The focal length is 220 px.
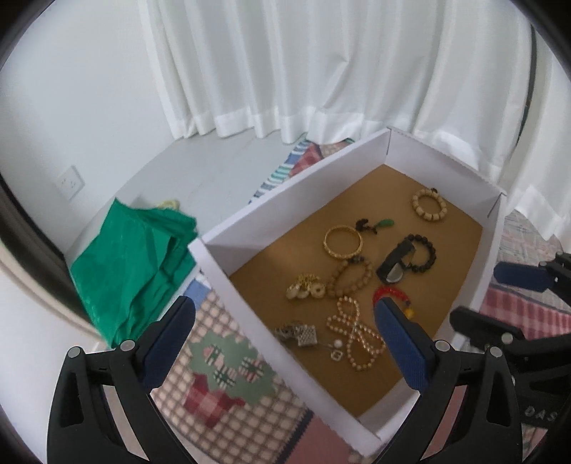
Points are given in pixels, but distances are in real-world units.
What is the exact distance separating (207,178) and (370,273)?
0.46m

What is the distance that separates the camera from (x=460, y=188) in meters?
0.34

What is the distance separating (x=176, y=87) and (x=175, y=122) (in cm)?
15.5

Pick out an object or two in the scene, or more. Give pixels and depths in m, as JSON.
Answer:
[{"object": "pale floor", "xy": [200, 171], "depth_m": 0.573}, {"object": "white box", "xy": [250, 228], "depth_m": 0.310}, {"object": "green cloth", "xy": [132, 264], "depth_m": 0.344}]

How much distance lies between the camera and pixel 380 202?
397 mm

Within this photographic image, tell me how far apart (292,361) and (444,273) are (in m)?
0.28

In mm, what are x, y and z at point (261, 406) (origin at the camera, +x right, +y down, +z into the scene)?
(-27, 213, 215)

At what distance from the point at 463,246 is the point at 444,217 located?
0.07 metres

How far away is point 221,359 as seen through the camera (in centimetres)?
25.9

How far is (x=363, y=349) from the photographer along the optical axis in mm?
243

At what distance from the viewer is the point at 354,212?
1.271 feet

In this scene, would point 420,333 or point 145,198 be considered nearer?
point 420,333

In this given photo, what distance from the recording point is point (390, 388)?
20.3 centimetres

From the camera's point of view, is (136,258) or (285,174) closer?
(136,258)

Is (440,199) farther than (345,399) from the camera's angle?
Yes

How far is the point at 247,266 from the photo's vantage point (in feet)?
1.14

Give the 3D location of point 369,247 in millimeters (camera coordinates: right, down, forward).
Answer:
(139, 18, 338)

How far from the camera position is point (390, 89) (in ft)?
1.22
